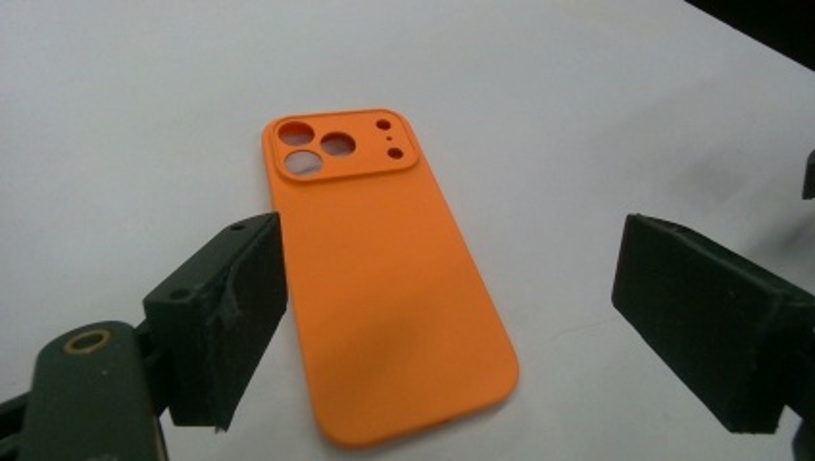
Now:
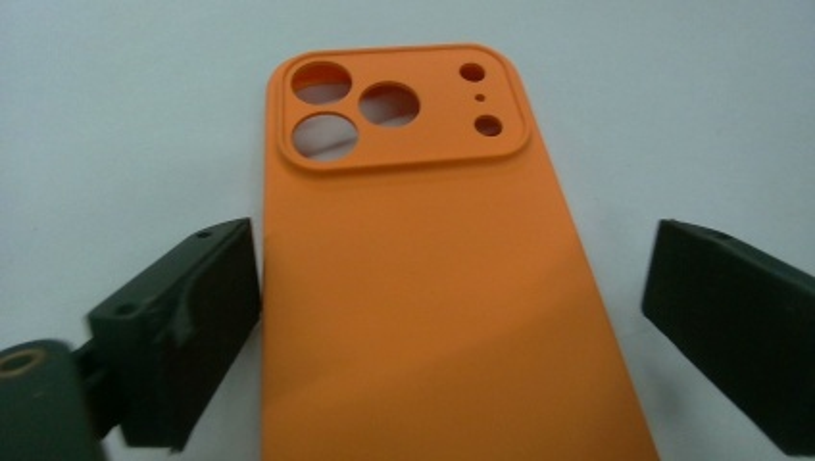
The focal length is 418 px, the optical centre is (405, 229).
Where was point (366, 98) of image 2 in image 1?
[323, 142]
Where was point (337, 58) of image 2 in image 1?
[304, 119]
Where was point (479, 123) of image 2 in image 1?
[390, 153]
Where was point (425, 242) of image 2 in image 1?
[367, 214]
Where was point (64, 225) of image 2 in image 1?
[143, 224]
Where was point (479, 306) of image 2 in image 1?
[399, 241]
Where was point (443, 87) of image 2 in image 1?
[367, 133]
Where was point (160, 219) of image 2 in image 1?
[205, 217]
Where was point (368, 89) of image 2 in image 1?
[324, 136]
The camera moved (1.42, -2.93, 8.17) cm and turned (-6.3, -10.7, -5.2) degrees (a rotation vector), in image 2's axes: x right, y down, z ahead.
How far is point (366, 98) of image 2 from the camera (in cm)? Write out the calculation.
Match in image 1: (323, 142)
Lens distortion: small
With the camera's turn undone = (323, 142) rotated by (6.3, 10.7, 5.2) degrees = (411, 91)
Parallax in x = 411 - 366 = 45 px
Pixels from centre = 411 - 405 = 6 px
Depth = (focal length × move right - pixels from centre × move ahead) / parallax = (418 × 1.42 - 6 × 8.17) / 45 = (593.56 - 49.02) / 45 = 544.54 / 45 = 12.1 cm
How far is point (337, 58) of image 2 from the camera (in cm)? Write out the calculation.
Match in image 1: (304, 119)
Lens distortion: small
With the camera's turn undone = (304, 119) rotated by (6.3, 10.7, 5.2) degrees = (394, 66)
Parallax in x = 394 - 337 = 57 px
Pixels from centre = 394 - 405 = -11 px
Depth = (focal length × move right - pixels from centre × move ahead) / parallax = (418 × 1.42 - (-11) × 8.17) / 57 = (593.56 - (-89.87)) / 57 = 683.43 / 57 = 12.0 cm
